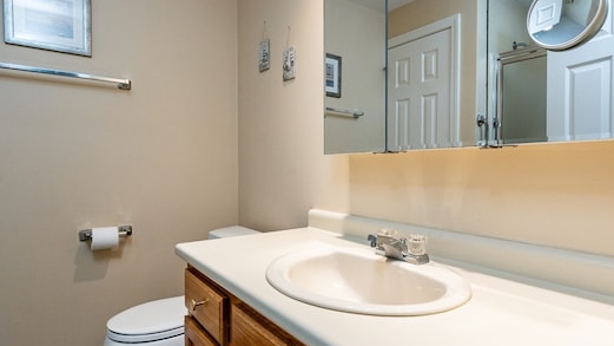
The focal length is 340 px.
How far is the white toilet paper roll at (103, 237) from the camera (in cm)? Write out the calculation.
Edges: (91, 238), (119, 238)
Physical span ≈ 13.8 cm
Span in pixels = 119 − 91 = 28 px
Distance from the camera = focal length × physical span / span in pixels = 340 × 13.8 / 28 = 167.6 cm
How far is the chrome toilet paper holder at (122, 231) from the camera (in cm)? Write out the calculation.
Edges: (78, 236), (132, 230)
Physical span ≈ 27.3 cm
Span in pixels = √((132 − 78)² + (236 − 230)²) = 54 px
Distance from the camera = focal length × physical span / span in pixels = 340 × 27.3 / 54 = 171.9 cm
